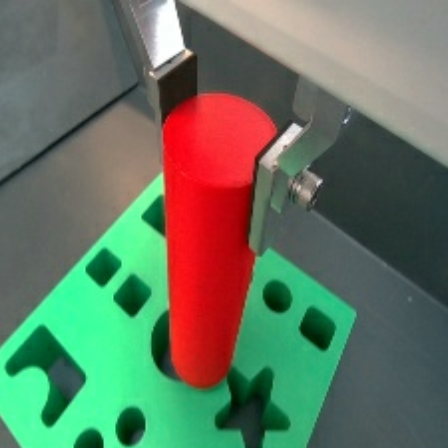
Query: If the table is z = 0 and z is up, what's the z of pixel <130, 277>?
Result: 0.047 m
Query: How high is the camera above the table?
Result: 0.291 m
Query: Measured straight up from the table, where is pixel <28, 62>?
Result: 0.066 m
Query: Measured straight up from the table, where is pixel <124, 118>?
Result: 0.000 m
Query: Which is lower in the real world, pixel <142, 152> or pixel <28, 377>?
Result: pixel <142, 152>
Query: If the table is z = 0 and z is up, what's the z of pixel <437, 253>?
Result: 0.039 m
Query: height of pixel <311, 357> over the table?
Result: 0.049 m
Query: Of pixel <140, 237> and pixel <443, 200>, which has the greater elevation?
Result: pixel <443, 200>
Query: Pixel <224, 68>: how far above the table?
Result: 0.070 m
